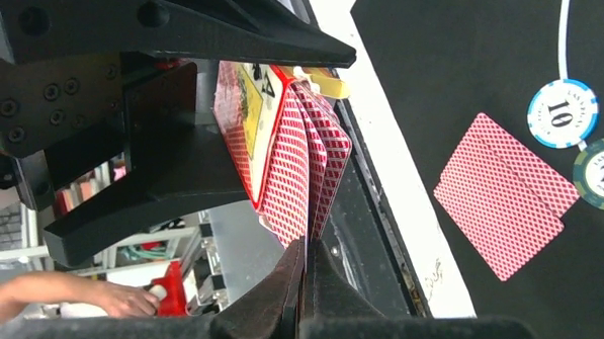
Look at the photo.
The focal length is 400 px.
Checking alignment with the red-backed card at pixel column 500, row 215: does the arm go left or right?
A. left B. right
B
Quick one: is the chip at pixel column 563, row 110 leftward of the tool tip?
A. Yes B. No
B
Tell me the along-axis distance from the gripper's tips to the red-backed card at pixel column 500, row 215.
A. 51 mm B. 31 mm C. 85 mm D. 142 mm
C
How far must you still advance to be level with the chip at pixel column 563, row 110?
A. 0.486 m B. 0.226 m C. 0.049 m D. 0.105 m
D
